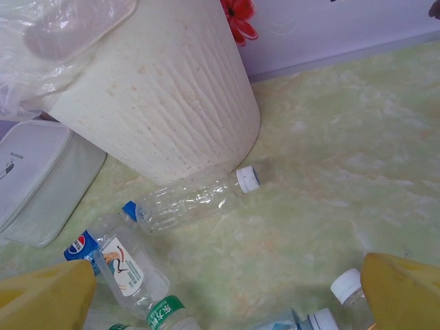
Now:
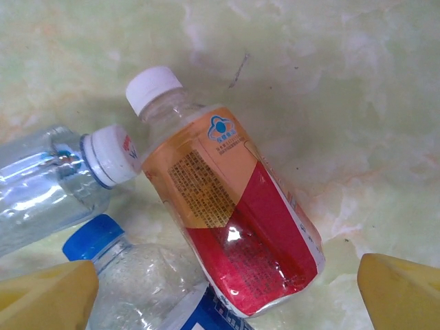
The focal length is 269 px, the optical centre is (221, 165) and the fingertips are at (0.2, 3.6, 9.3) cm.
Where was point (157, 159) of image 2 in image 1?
out of view
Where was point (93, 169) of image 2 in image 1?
out of view
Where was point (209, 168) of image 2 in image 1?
out of view
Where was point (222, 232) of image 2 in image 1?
out of view
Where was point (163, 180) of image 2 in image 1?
out of view
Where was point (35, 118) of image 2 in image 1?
[263, 300]
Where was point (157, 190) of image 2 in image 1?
out of view
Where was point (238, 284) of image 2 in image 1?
out of view
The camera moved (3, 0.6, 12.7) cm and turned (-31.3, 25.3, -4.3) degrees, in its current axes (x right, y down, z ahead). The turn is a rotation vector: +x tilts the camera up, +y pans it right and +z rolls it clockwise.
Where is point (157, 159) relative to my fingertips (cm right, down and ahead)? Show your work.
In image 1: out of view, so can't triangulate
Depth ≈ 12.7 cm
Right of the camera = (x - centre x) × depth / focal length = (157 - 221) × 12.7 / 269 = -3.0 cm
Down from the camera = (y - centre y) × depth / focal length = (159 - 165) × 12.7 / 269 = -0.3 cm
From the fingertips = (right, down, depth) - fingertips = (-3.0, -0.3, 12.7) - (0.2, 3.6, 9.3) = (-3.2, -3.9, 3.4) cm
Would the fingertips close on that exact spot? no
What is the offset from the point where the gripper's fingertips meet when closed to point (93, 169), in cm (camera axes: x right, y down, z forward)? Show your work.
In image 1: out of view, so can't triangulate
Depth ≈ 13.5 cm
Right of the camera = (x - centre x) × depth / focal length = (93 - 221) × 13.5 / 269 = -6.4 cm
Down from the camera = (y - centre y) × depth / focal length = (169 - 165) × 13.5 / 269 = 0.2 cm
From the fingertips = (right, down, depth) - fingertips = (-6.4, 0.2, 13.5) - (0.2, 3.6, 9.3) = (-6.6, -3.4, 4.2) cm
Would the fingertips close on that exact spot? no
